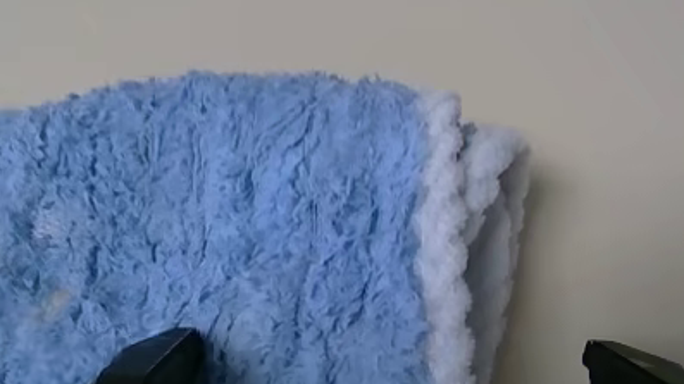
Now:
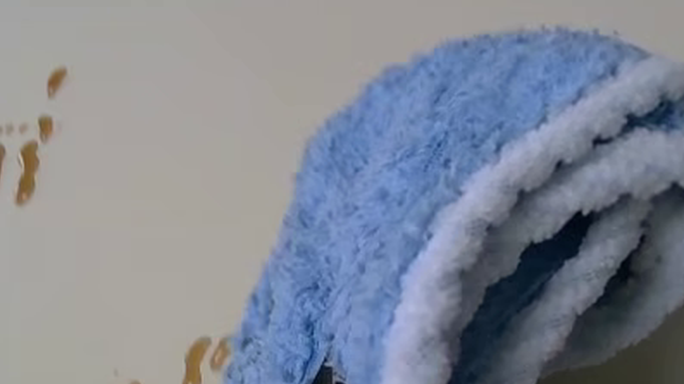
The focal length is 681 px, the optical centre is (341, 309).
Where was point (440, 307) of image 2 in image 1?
moved
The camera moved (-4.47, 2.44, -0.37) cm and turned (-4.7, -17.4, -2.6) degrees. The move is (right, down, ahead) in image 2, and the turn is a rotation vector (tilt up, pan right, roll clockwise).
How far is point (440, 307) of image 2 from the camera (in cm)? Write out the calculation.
Same point in image 1: it moved, so can't triangulate
Estimated depth ≈ 7.3 cm
